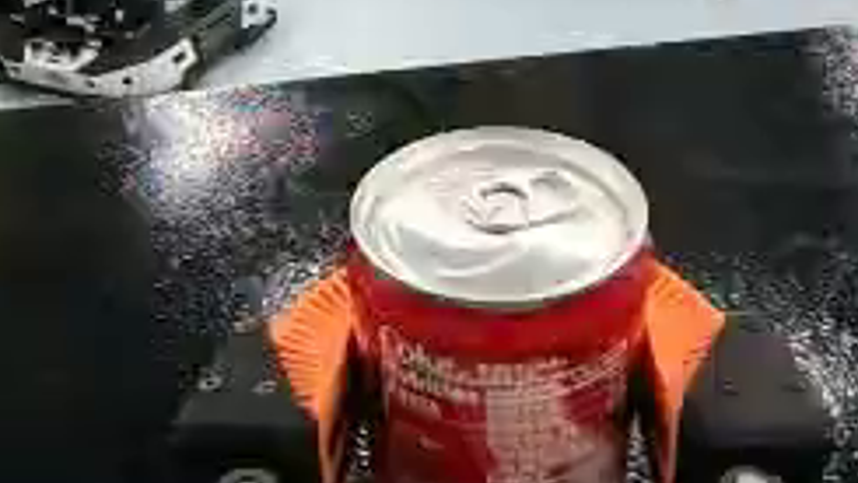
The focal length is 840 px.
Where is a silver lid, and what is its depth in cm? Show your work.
Pixel: (502, 218)
Opposite edges: (351, 217), (646, 217)
Size in pixels = 646 - 351 = 295 px
Real size ≈ 5.5 cm
Depth = focal length × real size / size in pixels = 840 × 5.5 / 295 = 15.7 cm
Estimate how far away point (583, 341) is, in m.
0.148
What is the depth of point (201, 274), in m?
0.298
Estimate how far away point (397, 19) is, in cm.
247.5
